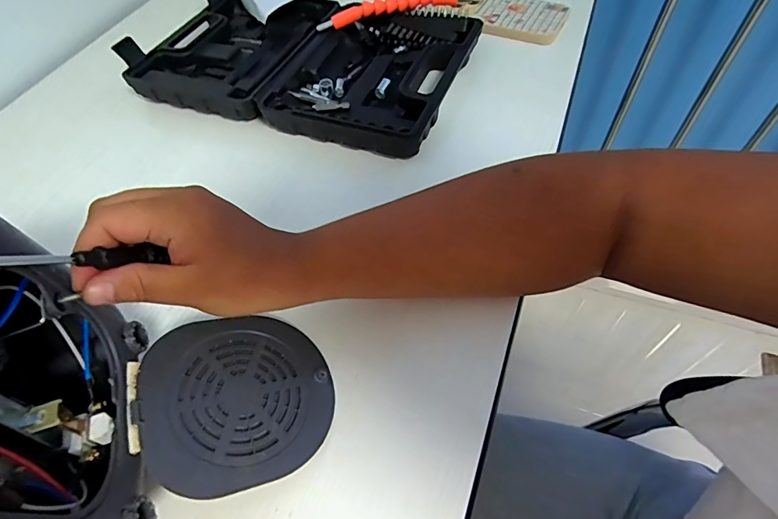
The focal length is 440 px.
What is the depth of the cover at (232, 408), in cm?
26.7
